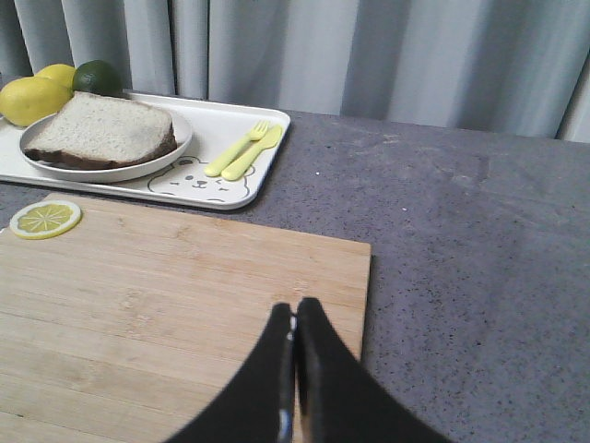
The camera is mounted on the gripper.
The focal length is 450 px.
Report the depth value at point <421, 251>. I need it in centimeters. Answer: 43.8 cm from the camera.
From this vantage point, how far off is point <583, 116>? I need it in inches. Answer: 25.6 in or so.
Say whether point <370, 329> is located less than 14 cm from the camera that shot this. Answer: no
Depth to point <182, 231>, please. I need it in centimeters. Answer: I'd estimate 41.9 cm.
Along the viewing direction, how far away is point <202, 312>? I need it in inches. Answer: 13.3 in or so.
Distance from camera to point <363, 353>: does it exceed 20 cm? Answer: yes
